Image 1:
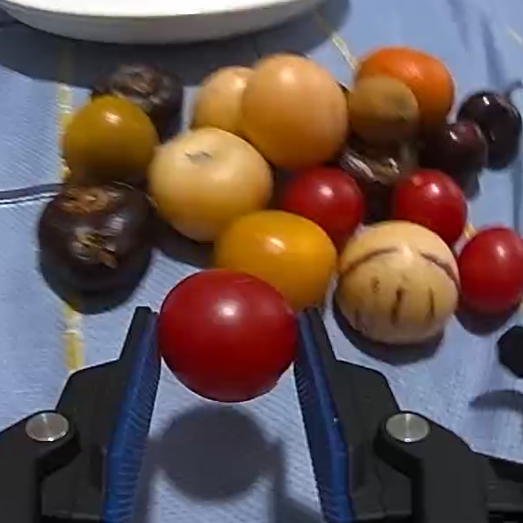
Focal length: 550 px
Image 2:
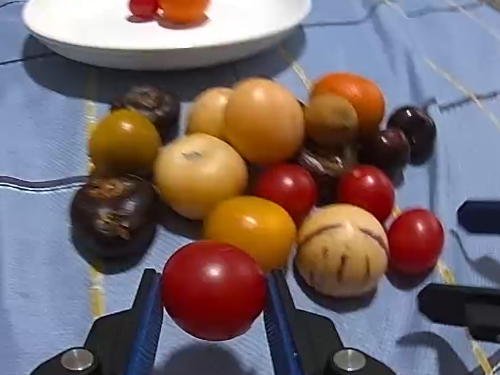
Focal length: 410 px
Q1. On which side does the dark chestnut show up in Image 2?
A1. Left

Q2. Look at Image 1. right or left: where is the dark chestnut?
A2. Left

